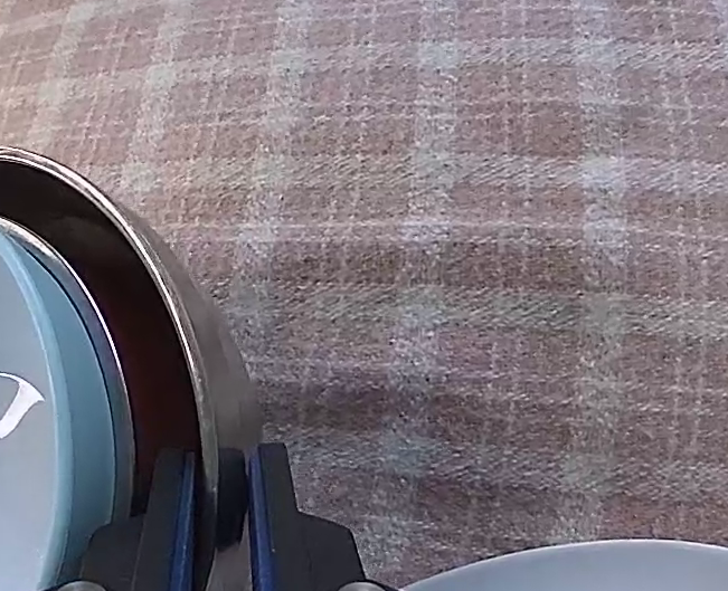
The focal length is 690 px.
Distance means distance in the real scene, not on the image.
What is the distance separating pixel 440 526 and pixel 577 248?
7.9 cm

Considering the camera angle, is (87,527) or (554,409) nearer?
(87,527)

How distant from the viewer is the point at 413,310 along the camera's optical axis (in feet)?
0.595

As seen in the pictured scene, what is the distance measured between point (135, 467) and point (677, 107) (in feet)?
0.555

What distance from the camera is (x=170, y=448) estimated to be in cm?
11.4

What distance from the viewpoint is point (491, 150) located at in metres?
0.191

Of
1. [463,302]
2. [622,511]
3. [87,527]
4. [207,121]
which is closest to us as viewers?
[87,527]

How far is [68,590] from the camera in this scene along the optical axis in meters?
0.074

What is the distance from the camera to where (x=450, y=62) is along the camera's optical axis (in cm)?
20.1

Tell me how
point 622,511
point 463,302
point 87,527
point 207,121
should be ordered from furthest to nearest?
point 207,121 > point 463,302 > point 622,511 > point 87,527

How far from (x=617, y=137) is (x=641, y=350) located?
59 mm

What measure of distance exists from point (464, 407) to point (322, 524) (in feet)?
0.256

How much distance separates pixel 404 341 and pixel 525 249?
4.0 cm

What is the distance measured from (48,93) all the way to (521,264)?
182 millimetres

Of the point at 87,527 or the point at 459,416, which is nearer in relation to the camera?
the point at 87,527

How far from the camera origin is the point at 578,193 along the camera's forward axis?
180mm

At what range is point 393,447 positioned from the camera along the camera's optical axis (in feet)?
0.569

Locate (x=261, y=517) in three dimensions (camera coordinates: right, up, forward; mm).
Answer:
(-15, -33, 99)

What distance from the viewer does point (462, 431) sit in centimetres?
17.0

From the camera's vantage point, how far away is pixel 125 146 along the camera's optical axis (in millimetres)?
218

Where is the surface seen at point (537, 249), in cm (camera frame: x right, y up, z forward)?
(4.6, 1.2, 17.7)

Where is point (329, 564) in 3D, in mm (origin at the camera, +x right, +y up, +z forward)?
(-4, -37, 90)

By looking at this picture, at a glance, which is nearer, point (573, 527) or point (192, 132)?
point (573, 527)
